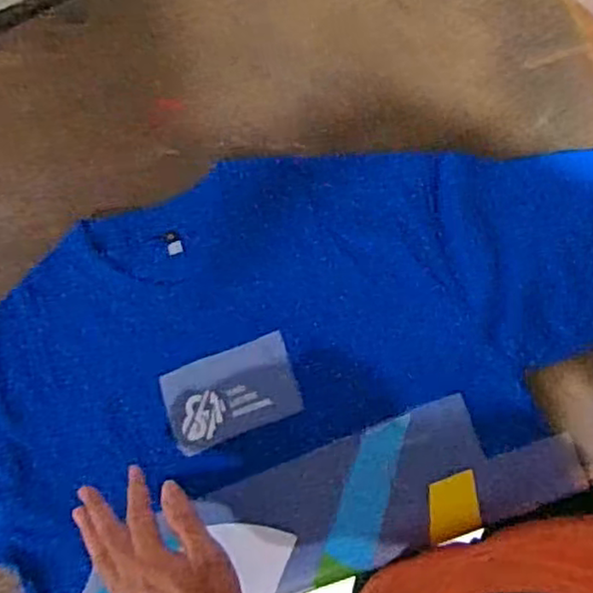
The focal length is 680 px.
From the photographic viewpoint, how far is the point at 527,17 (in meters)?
0.591

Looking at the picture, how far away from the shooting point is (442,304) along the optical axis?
0.596m

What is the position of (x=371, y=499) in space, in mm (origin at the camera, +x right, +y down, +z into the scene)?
(69, 178, 599)

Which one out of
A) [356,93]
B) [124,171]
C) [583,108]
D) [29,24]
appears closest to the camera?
[583,108]

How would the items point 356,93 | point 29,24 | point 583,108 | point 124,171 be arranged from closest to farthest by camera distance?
point 583,108, point 356,93, point 124,171, point 29,24

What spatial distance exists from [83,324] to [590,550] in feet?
1.608

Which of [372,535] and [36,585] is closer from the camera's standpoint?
[372,535]

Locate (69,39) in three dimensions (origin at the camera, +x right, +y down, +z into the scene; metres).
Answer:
(-0.226, -0.263, 0.742)

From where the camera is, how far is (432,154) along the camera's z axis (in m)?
0.606

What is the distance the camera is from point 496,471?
562 mm

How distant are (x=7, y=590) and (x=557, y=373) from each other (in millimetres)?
563

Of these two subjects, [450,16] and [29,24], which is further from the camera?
[29,24]

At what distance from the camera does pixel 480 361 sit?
57.8cm

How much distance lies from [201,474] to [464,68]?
1.438ft

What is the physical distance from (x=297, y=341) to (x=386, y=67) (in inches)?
10.41

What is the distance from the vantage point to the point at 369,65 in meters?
0.628

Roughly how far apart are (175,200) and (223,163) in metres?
0.058

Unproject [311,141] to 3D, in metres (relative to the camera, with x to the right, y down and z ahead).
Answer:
(0.018, -0.145, 0.642)

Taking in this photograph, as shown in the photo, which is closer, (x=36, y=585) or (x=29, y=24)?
(x=36, y=585)

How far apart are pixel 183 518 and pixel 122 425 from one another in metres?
0.145

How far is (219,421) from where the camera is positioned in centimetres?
64.3

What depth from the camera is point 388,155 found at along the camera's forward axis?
0.620m

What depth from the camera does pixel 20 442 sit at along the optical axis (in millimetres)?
695
